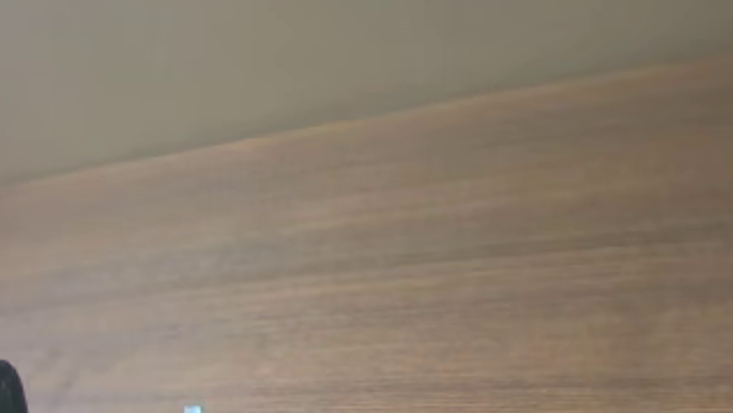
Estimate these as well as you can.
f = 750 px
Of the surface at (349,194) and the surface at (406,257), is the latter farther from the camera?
no
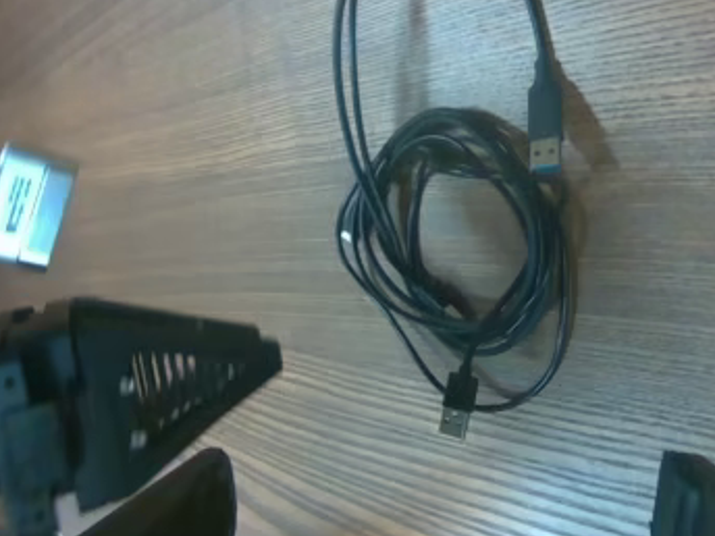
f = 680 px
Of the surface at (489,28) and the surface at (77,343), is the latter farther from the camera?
no
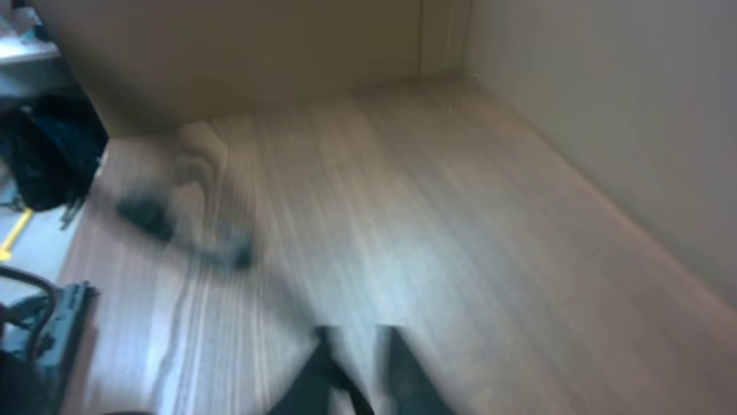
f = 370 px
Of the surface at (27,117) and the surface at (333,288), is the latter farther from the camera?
no
